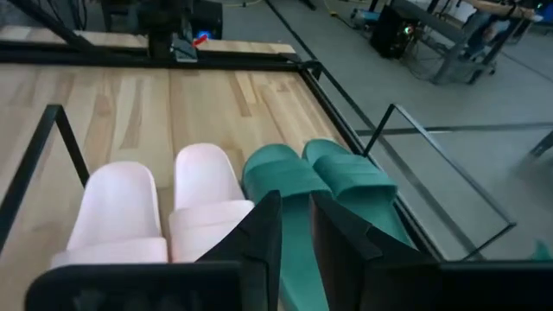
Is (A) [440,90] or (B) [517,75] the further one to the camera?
(B) [517,75]

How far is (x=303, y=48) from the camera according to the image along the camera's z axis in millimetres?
3018

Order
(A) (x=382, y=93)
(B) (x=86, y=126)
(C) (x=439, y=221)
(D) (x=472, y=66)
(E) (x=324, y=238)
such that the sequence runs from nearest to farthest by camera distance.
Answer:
(E) (x=324, y=238), (B) (x=86, y=126), (C) (x=439, y=221), (A) (x=382, y=93), (D) (x=472, y=66)

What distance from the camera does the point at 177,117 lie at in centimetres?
55.9

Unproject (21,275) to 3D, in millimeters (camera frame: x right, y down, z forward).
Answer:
(-281, 134, 311)

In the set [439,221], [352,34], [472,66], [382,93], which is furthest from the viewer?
[352,34]

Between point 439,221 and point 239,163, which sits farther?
point 439,221

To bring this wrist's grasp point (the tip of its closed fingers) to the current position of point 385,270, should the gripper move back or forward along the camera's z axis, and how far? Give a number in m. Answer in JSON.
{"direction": "back", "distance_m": 0.060}

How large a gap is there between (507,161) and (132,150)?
2675 mm

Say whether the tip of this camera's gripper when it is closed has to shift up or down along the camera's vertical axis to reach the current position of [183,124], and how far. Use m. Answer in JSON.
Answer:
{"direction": "up", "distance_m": 0.075}

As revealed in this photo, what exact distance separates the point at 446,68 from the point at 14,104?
3.458 metres

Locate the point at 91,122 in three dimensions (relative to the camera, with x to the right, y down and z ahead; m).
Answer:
(-0.330, -0.057, 0.504)

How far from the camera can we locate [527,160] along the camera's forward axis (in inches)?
88.39

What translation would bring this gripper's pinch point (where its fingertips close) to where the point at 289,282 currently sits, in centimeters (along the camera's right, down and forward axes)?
(0.5, 11.1, 17.4)

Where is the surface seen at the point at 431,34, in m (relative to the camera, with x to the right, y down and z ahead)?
(1.819, -1.379, 3.237)

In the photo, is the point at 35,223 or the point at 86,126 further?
the point at 86,126

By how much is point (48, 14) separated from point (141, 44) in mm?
194

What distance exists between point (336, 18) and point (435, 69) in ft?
5.312

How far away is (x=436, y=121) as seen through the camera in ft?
7.938

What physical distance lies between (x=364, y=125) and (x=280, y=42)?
1429 millimetres

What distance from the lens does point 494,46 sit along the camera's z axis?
2943mm

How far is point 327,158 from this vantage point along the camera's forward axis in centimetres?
40.5

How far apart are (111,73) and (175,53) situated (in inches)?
5.94

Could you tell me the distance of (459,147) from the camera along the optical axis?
219.6 centimetres

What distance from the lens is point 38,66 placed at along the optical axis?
58.9cm

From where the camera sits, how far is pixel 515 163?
2.181 m

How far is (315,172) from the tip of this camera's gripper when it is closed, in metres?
0.277
